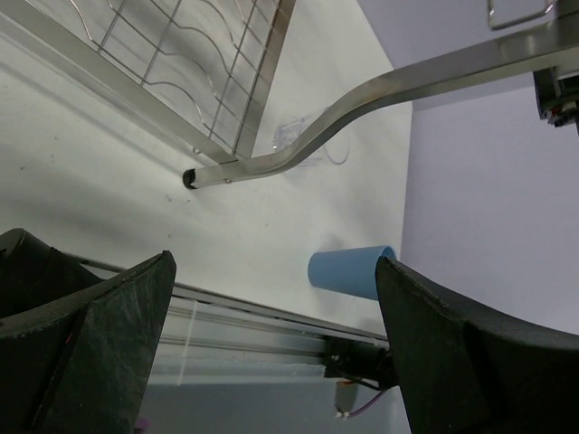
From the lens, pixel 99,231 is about 12.8 inches away.
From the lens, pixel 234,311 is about 17.9 inches away.
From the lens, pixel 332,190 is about 26.4 inches away.
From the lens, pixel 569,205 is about 31.9 inches away.
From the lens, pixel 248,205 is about 19.1 inches away.
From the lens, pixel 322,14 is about 26.2 inches away.
